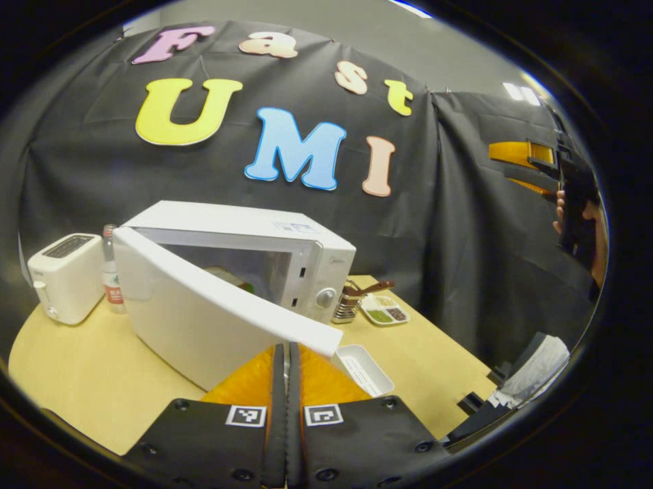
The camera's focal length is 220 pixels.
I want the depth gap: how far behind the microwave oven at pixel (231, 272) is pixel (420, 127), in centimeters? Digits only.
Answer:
45.0
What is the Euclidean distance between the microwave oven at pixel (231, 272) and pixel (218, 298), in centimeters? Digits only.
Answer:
41.6
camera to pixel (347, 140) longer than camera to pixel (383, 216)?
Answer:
Nope.
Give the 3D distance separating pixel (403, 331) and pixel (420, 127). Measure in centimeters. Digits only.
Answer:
114.6
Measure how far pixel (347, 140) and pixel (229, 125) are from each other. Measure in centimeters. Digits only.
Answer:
46.3
